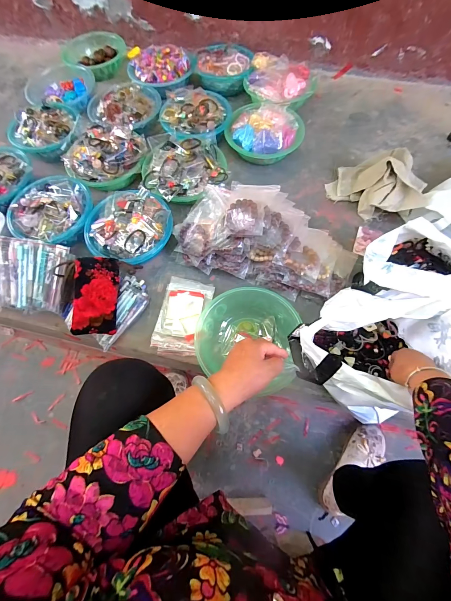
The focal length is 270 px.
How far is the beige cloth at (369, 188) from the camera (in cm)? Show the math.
Endpoints: (326, 195), (412, 165)
True size ~ 25.9 cm
Size in pixels = sqrt((412 - 326)**2 + (195 - 165)**2) = 91 px
Depth = focal length * true size / size in pixels = 270 * 25.9 / 91 = 76.8 cm
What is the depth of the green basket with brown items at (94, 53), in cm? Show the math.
Endpoints: (61, 55), (126, 55)
True size ~ 24.9 cm
Size in pixels = 126 - 61 = 65 px
Depth = focal length * true size / size in pixels = 270 * 24.9 / 65 = 103.4 cm
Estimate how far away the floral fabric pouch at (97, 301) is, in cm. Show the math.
Endpoints: (97, 257), (92, 334)
True size ~ 17.5 cm
Size in pixels = sqrt((97 - 92)**2 + (334 - 257)**2) = 77 px
Depth = focal length * true size / size in pixels = 270 * 17.5 / 77 = 61.4 cm
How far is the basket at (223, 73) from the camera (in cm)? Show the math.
Endpoints: (194, 69), (250, 69)
True size ~ 20.1 cm
Size in pixels = 250 - 194 = 56 px
Depth = focal length * true size / size in pixels = 270 * 20.1 / 56 = 96.9 cm
